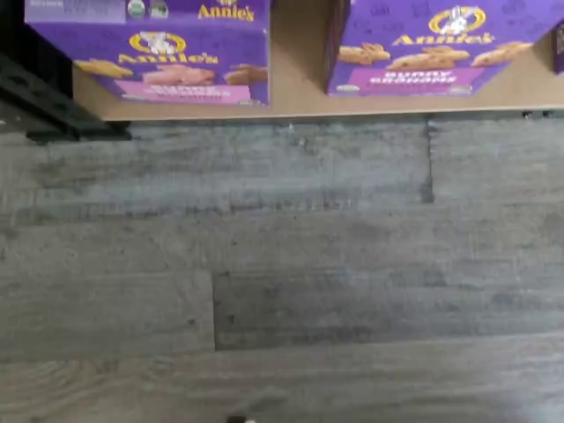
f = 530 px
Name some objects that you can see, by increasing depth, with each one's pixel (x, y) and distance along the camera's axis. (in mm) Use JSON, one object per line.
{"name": "purple cracker box", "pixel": [166, 51], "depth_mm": 345}
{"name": "purple cracker box", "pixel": [376, 48], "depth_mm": 377}
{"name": "shelf with black frame", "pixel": [36, 85], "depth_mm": 387}

